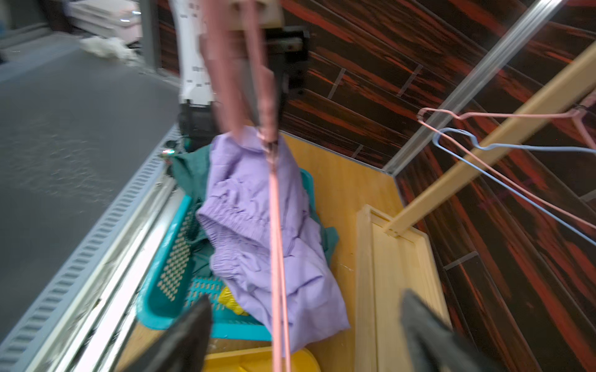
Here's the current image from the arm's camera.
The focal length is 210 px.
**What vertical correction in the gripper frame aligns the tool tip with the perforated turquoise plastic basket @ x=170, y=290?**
Down 7.9 inches.

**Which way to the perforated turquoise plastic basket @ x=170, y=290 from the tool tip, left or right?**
Left.

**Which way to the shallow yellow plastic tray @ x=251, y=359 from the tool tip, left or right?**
Left.

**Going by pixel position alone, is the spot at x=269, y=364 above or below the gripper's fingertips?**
Below.

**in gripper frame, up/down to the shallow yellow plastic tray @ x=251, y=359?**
Down 11.8 inches.

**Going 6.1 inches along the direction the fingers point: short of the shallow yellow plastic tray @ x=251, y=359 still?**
No.

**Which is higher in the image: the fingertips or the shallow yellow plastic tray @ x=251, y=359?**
The fingertips.

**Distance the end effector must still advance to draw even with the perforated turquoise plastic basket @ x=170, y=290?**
Roughly 6.4 inches.

